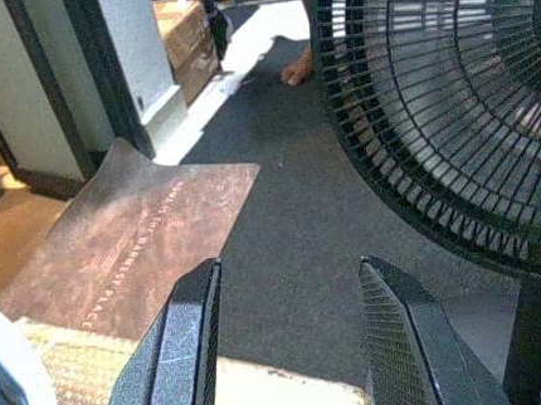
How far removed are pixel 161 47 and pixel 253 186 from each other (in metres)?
0.463

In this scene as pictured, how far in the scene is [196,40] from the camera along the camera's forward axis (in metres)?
1.430

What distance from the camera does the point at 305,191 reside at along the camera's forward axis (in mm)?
991

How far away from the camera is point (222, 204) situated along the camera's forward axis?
3.310ft

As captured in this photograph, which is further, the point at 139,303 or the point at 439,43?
the point at 139,303

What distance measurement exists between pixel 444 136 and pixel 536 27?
8.0cm

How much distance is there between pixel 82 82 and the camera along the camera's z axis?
1.054 metres

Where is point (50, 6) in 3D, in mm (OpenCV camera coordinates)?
(-428, -382, 969)

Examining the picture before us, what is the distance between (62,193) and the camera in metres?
1.146

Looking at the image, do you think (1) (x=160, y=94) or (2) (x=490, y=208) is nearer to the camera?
(2) (x=490, y=208)

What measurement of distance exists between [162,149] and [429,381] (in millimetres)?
1197

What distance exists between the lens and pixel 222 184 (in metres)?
1.065

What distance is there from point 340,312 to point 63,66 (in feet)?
2.372

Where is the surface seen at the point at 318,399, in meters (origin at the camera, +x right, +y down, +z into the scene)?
(0.036, 0.148, 0.386)

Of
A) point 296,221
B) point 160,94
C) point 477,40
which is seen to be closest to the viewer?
point 477,40

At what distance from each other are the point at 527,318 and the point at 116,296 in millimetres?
625

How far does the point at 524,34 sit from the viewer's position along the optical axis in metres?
0.299

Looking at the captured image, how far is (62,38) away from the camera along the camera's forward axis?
100.0 centimetres

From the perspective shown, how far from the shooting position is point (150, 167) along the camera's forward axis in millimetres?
1150

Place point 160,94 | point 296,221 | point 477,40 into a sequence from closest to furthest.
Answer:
point 477,40 → point 296,221 → point 160,94

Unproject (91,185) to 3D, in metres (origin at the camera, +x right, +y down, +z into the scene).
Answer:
(-0.376, -0.036, 1.047)

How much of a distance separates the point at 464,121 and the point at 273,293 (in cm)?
52.9

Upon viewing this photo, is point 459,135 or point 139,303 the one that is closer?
point 459,135
